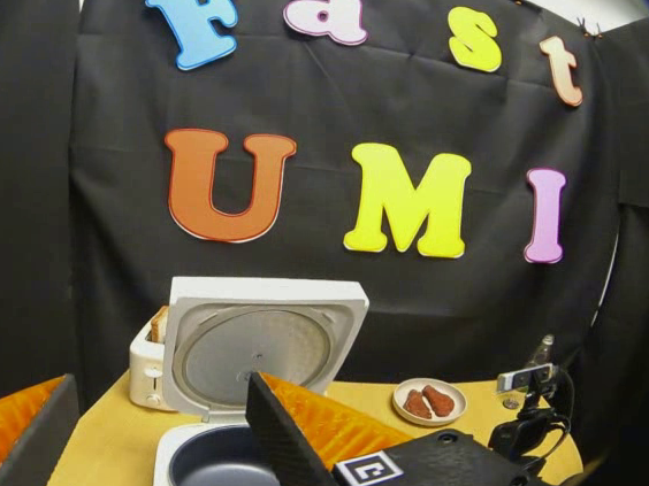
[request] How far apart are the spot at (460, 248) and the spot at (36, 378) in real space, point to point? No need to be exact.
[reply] Roughly 1158 millimeters in a straight line.
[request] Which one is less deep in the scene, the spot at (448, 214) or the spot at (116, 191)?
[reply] Going with the spot at (116, 191).
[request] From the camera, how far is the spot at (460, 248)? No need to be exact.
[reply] Looks like 967 millimeters.
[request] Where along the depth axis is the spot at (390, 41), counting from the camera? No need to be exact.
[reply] Close to 865 millimeters.
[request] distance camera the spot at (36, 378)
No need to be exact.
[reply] I'd say 643 millimeters.
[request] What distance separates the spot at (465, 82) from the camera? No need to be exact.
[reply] Estimated at 904 millimeters.
